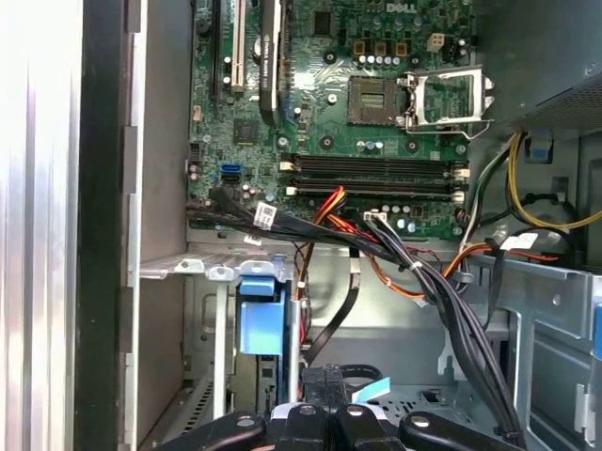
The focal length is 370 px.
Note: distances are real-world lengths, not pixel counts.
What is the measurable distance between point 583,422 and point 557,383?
74 millimetres

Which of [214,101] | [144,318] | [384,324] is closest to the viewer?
[144,318]

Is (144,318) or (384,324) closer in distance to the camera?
(144,318)

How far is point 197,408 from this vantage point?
0.915 feet

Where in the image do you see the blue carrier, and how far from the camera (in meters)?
(259, 316), 0.189 meters

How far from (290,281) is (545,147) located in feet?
0.94

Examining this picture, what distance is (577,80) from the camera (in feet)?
0.69

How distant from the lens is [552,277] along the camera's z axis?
20.9cm

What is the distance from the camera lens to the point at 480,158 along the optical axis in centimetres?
33.7

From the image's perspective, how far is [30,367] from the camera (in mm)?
347

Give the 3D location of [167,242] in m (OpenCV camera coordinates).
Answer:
(-0.099, 0.010, 0.282)

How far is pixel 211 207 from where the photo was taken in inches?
11.83

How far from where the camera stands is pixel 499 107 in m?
0.29

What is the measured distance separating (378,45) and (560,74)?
0.479ft

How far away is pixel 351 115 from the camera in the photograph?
324 mm

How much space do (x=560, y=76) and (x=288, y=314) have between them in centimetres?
21.6

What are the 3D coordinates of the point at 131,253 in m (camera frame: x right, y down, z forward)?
(-0.080, 0.011, 0.177)

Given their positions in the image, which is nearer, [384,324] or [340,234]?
[340,234]
